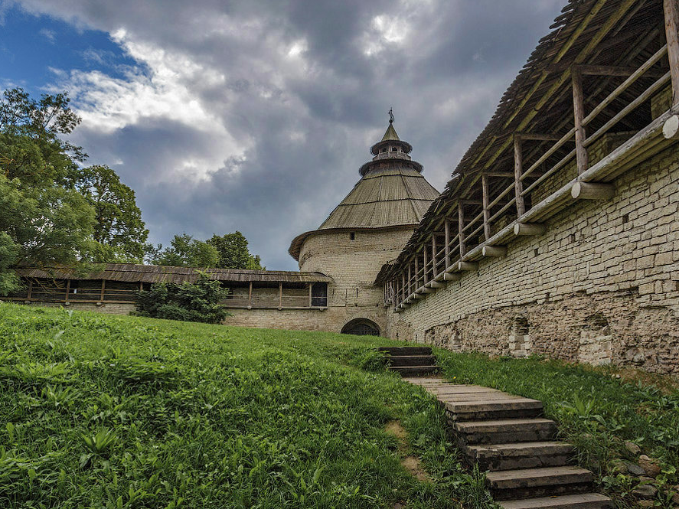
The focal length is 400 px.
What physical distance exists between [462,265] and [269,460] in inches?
353

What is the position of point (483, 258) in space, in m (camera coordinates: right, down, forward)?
(4.01, 0.11, 10.77)

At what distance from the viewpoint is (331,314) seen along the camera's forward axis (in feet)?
84.8

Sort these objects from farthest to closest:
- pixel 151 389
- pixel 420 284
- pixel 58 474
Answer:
pixel 420 284, pixel 151 389, pixel 58 474

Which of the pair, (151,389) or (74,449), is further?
(151,389)

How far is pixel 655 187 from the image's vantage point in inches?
205

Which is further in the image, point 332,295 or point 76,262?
point 332,295

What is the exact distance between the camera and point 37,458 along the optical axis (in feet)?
9.65

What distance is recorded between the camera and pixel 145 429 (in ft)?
12.0

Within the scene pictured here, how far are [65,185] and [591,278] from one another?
1035 inches

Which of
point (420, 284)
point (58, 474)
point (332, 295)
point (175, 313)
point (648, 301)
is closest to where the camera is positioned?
point (58, 474)

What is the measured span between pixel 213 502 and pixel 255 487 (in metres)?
0.33

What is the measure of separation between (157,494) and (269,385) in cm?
216

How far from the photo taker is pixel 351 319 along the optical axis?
2596 centimetres

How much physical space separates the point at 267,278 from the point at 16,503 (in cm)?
2281

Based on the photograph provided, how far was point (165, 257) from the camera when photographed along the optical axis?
31.3 meters

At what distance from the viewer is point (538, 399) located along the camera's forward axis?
4.61 metres

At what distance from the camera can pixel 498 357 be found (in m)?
9.21

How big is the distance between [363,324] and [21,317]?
2176 cm

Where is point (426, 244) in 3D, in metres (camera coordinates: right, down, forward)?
(3.54, -0.39, 15.74)

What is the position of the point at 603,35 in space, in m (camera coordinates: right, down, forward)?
(3.78, -3.12, 5.39)

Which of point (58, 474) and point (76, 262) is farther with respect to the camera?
point (76, 262)

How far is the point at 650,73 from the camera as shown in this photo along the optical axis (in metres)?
6.46
